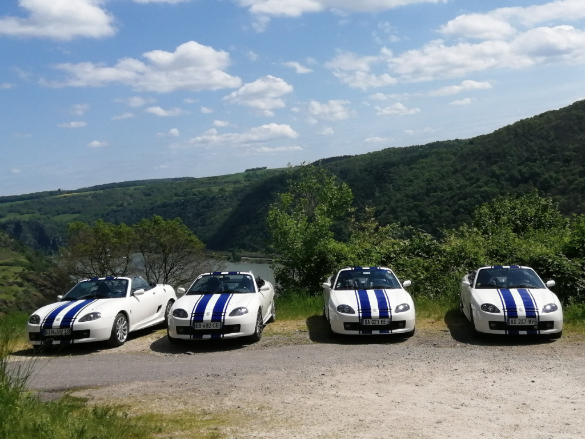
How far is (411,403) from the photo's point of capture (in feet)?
19.8

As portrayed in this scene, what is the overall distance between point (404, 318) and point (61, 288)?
30668mm

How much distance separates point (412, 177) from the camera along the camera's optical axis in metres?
45.9

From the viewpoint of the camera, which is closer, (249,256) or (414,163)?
(249,256)

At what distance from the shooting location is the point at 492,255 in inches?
579

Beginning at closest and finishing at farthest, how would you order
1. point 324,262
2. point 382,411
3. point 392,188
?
point 382,411
point 324,262
point 392,188

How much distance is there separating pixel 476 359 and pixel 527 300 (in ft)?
7.65

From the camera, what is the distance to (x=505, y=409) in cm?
574

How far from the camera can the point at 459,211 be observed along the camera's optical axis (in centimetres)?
3369

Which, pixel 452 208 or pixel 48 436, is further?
pixel 452 208

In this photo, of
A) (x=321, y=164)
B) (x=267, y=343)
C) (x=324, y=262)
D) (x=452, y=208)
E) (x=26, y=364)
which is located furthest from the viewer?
(x=452, y=208)

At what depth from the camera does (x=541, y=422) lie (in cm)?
527

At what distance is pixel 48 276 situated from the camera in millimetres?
37812

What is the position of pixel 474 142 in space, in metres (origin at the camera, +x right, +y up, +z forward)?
(17.10, 7.22, 49.47)

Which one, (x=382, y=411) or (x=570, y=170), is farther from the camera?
(x=570, y=170)

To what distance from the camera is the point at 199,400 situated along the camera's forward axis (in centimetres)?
640

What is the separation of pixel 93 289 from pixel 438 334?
7552 mm

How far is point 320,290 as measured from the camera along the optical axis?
52.3ft

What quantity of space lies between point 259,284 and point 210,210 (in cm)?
6806

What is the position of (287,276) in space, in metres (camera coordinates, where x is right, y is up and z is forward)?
(-0.17, -1.81, 16.78)

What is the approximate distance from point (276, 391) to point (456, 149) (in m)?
48.1

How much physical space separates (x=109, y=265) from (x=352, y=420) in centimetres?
3119

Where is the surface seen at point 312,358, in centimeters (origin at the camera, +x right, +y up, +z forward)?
(34, -234, 884)
